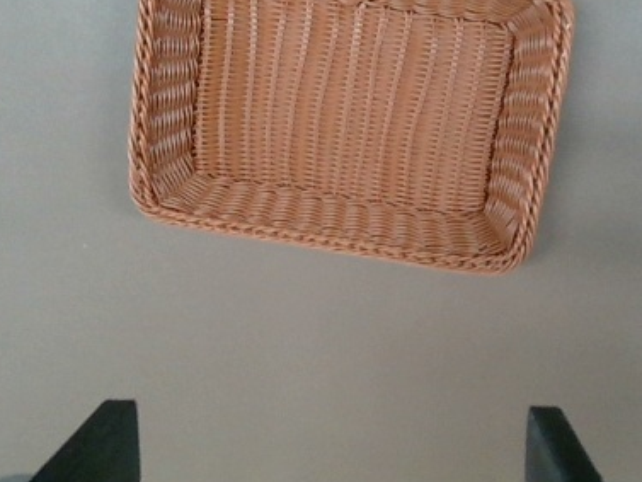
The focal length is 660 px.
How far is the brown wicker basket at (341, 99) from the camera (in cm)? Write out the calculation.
Actual size ≈ 34.4 cm
Opposite edges: (137, 65), (554, 132)
Size in pixels = sqrt((554 - 137)^2 + (132 - 65)^2) = 422 px
Distance = focal length * actual size / size in pixels = 660 * 34.4 / 422 = 53.8 cm
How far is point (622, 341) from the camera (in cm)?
63.8
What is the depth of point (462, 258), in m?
0.562
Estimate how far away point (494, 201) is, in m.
0.595
